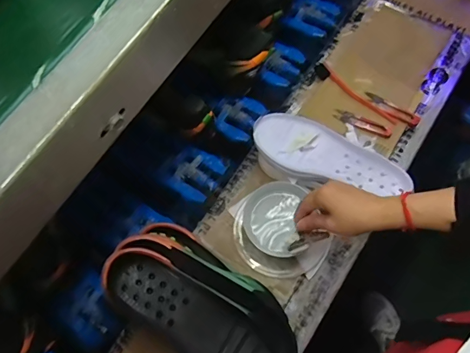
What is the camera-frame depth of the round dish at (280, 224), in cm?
61.0
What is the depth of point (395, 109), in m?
0.685
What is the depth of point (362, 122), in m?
0.673
